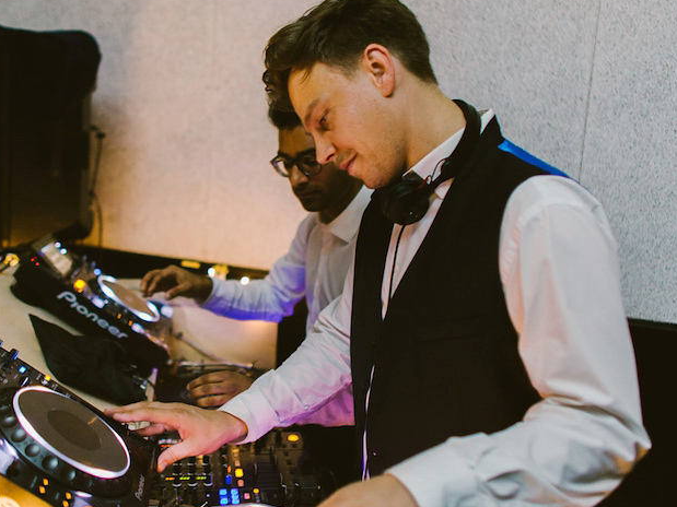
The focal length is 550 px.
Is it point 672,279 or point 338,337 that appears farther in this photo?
point 672,279

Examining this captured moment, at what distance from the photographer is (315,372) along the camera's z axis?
1.21 m

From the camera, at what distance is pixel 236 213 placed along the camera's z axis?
238cm

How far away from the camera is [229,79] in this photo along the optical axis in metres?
2.30

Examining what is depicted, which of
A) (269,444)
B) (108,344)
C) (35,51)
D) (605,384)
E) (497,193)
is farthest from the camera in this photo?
(35,51)

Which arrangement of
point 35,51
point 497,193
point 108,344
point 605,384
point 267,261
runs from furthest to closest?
1. point 267,261
2. point 35,51
3. point 108,344
4. point 497,193
5. point 605,384

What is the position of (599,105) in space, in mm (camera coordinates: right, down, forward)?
(873, -498, 1910)

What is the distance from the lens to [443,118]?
3.60 ft

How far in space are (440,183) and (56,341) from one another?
0.92 meters

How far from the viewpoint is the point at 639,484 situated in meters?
1.88

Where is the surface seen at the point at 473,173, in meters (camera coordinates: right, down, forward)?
(0.24, -0.14, 0.99)

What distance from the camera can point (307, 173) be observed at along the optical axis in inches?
67.8

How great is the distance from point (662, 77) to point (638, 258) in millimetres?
590

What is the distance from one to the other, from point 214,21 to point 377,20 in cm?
144

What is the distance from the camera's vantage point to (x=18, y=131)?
6.17 ft

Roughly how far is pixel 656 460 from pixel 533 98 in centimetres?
127

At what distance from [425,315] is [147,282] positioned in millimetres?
1179

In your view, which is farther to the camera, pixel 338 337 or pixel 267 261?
pixel 267 261

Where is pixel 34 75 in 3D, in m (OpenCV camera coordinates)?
(-1.08, -0.63, 1.89)

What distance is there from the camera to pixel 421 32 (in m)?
1.14

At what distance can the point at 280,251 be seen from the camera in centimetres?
237

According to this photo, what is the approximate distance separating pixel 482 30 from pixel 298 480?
5.46 ft

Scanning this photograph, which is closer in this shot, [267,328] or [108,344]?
[108,344]
